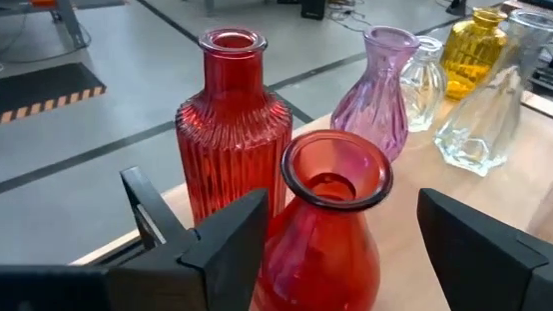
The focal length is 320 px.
up/down in my cam frame to face the purple vase
Nudge it up.
Move the end effector until it points at the ribbed red bottle — how far in each direction, sideways and vertical?
The offset is 5.1 cm to the left and 1.9 cm up.
How far forward along the approach axis does the ribbed red bottle sit relative to the gripper's fingertips?
Something like 4.8 cm.
How far is the purple vase beyond where the jaws currently end, along the gripper axis?
It's 12.3 cm.
